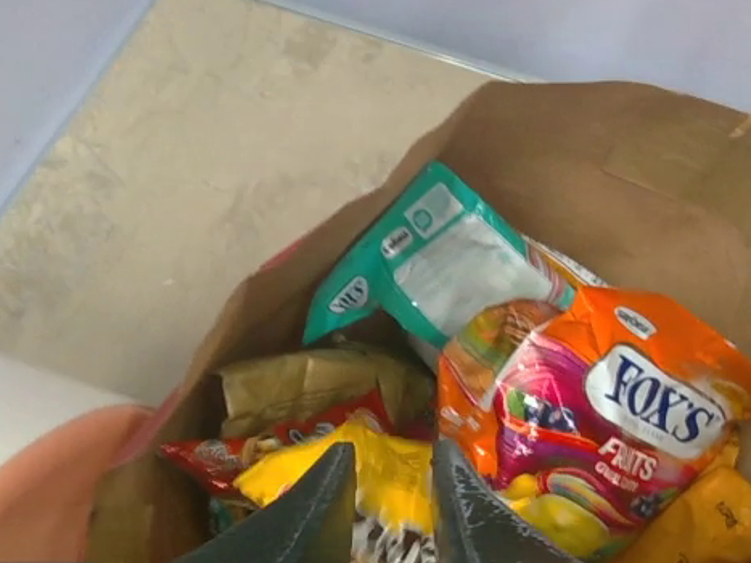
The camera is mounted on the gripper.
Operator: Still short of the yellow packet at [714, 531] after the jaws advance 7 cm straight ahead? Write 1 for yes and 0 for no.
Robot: 0
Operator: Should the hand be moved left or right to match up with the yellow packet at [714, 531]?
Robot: Hmm, right.
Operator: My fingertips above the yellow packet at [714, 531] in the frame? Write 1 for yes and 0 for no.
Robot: 1.
